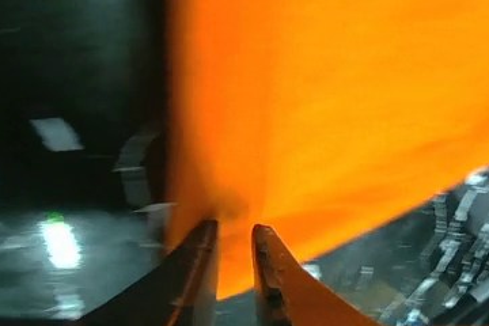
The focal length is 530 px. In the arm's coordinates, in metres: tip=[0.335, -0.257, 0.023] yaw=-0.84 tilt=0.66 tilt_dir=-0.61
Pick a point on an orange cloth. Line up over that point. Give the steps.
Orange cloth: pixel (393, 3)
Where the gripper would land: (222, 225)
Error right in the image ≈ 0.049 m
Error up in the image ≈ 0.057 m
Image right, in the arm's axes = (cos(yaw), sin(yaw)) = (cos(-0.84), sin(-0.84)) = (0.667, -0.745)
Image up, in the arm's axes = (-sin(yaw), cos(yaw)) = (0.745, 0.667)
Move = error right · image right + error up · image up = 0.049 · (0.667, -0.745) + 0.057 · (0.745, 0.667) = (0.075, 0.002) m
Target = tip + move = (0.335, -0.257) + (0.075, 0.002) = (0.410, -0.255) m
Length of the move = √(0.075² + 0.002²) = 0.075 m
Lined up to begin with (within 0.02 m)? 0.075 ≥ 0.02, so no
